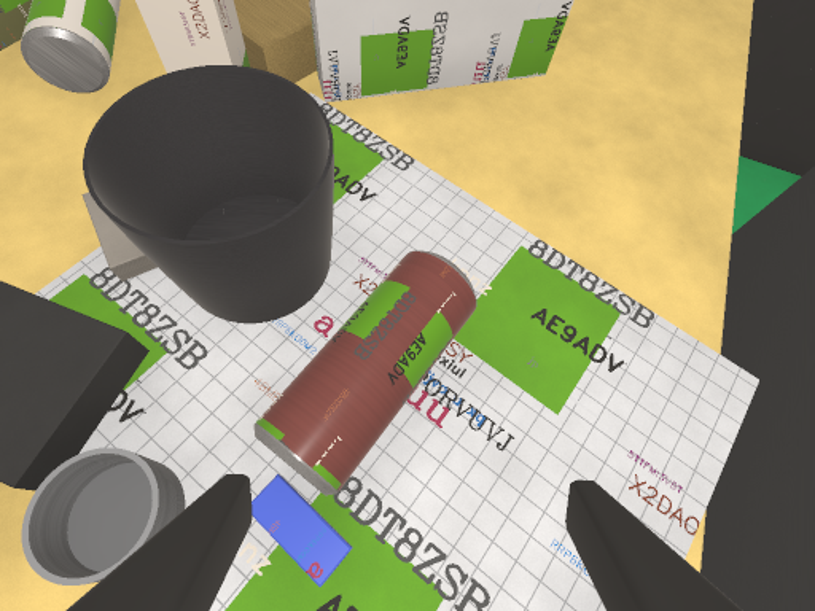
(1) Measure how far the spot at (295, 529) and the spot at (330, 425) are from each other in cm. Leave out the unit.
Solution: 6
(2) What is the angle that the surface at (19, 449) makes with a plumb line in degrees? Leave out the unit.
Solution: 90
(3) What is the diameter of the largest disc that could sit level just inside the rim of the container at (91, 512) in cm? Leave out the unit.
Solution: 5
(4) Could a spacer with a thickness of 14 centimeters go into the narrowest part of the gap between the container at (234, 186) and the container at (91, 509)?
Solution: No.
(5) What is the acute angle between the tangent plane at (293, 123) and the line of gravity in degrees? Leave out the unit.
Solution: 4
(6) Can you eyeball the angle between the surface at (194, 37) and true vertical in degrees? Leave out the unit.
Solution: 0
